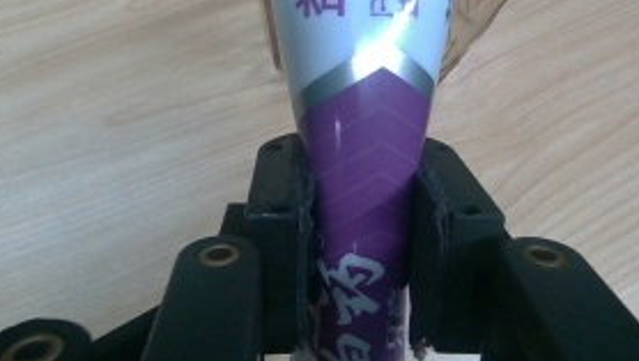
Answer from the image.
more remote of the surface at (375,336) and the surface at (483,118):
The surface at (483,118).
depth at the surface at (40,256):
7.9 in.
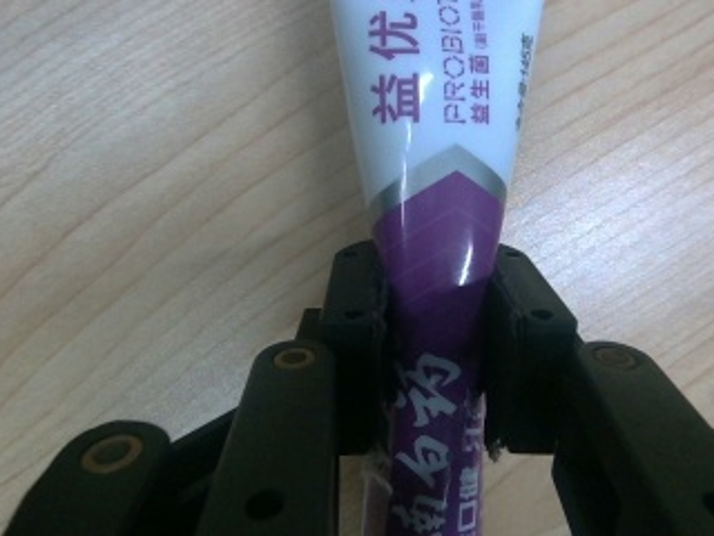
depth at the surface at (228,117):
4.2 in.
